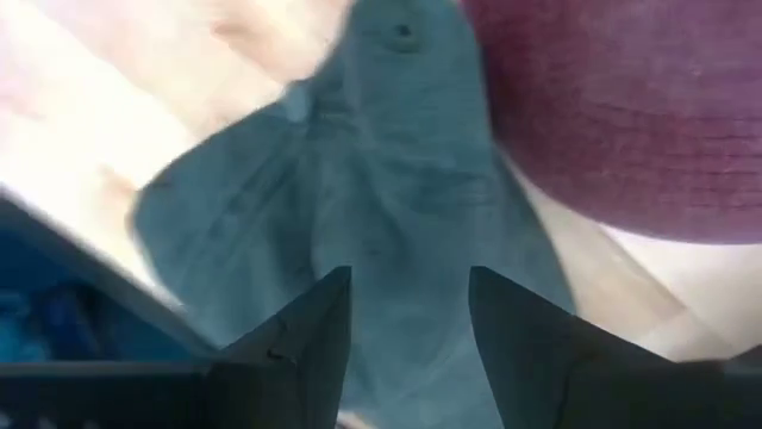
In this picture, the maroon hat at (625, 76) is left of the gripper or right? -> right
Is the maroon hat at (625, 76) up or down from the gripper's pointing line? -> up
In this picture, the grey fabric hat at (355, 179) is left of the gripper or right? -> left
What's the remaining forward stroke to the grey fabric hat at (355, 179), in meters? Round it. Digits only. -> 0.05
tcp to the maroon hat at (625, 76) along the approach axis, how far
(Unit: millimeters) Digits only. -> 15
